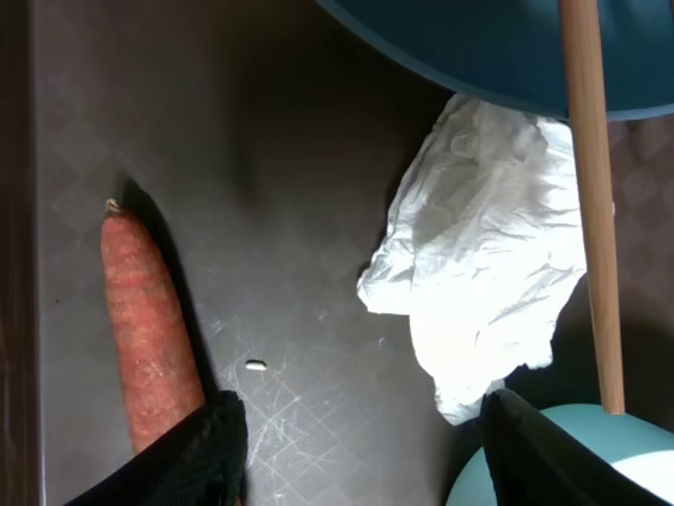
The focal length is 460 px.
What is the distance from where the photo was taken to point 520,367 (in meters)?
0.170

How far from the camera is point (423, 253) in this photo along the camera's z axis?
142mm

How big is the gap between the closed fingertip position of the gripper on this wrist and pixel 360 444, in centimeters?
8.4

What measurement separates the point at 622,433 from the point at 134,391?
15.4 centimetres

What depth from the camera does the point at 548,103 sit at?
100mm

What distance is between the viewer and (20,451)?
0.493ft

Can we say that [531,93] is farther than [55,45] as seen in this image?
No

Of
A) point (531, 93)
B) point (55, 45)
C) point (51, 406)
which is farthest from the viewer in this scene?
point (51, 406)

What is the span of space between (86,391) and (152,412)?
0.033m

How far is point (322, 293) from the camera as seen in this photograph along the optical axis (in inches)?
6.08

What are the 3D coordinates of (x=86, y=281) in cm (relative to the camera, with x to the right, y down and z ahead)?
(-7.7, 0.9, 14.4)

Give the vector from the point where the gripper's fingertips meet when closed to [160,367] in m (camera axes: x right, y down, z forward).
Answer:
(-0.055, -0.001, 0.039)

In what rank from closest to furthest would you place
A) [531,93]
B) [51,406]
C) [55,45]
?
[531,93], [55,45], [51,406]

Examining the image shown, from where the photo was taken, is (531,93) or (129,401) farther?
(129,401)

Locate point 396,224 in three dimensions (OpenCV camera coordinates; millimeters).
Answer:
(19, -9, 145)

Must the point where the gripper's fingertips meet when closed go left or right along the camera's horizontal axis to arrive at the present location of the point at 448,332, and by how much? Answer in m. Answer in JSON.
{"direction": "right", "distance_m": 0.034}

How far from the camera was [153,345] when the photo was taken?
0.132 meters

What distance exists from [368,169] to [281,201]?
3.0cm

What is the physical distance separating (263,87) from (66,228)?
0.237ft

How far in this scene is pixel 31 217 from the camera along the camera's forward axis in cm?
13.8

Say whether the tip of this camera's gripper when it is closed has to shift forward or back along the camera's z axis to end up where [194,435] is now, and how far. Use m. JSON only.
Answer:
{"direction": "back", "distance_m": 0.019}

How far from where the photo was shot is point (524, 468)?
6.6cm

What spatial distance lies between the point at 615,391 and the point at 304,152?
105 mm

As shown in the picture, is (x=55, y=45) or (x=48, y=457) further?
(x=48, y=457)

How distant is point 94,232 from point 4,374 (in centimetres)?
5.2

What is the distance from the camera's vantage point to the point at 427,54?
0.328 feet

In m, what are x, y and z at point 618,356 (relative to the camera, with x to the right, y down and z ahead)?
(0.060, 0.022, 0.093)
